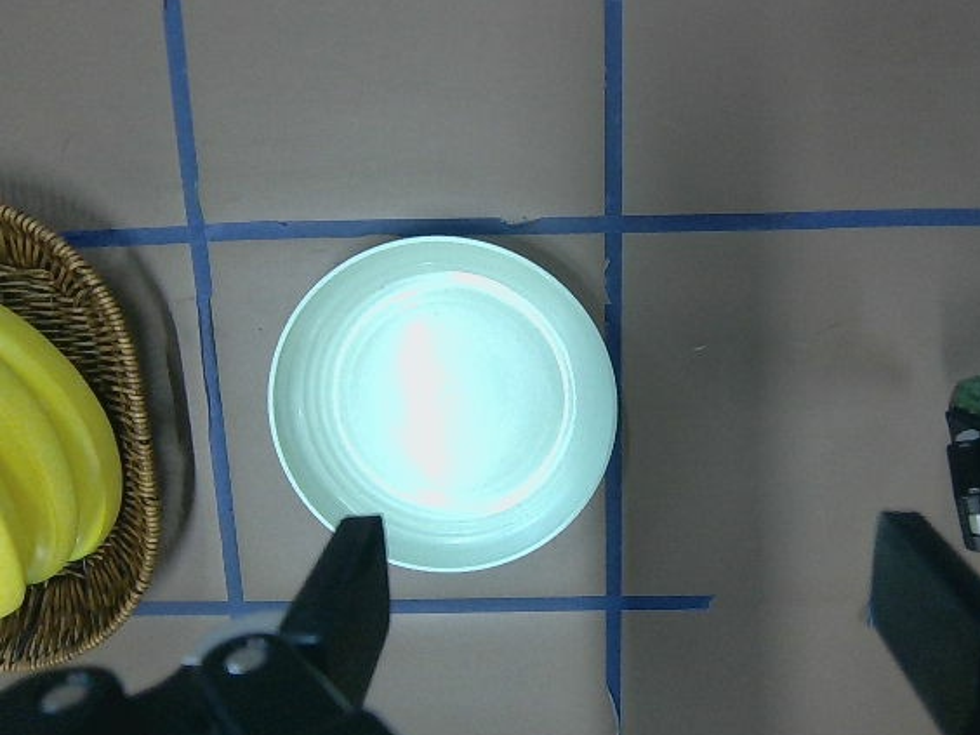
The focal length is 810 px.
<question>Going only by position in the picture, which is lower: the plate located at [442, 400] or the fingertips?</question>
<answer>The fingertips</answer>
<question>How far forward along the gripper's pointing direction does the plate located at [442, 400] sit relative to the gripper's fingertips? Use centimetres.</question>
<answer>Approx. 31.3 cm</answer>
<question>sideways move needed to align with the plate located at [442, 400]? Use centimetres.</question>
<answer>9.4 cm to the left</answer>
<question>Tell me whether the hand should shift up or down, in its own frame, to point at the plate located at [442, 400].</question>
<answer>Down</answer>
